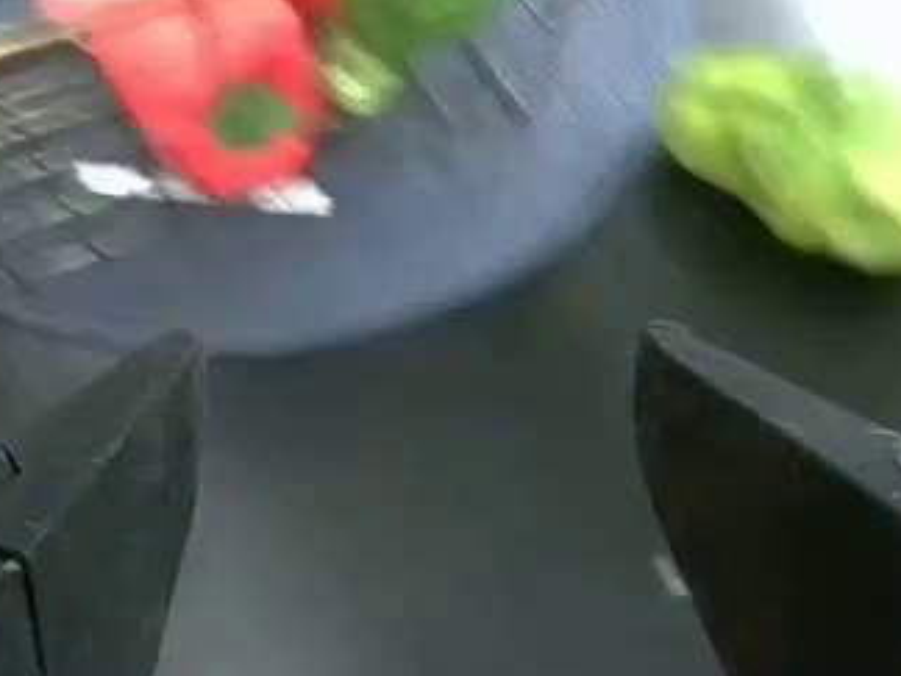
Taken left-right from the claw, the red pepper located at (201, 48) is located two inches to the left.
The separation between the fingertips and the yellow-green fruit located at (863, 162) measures eight inches.
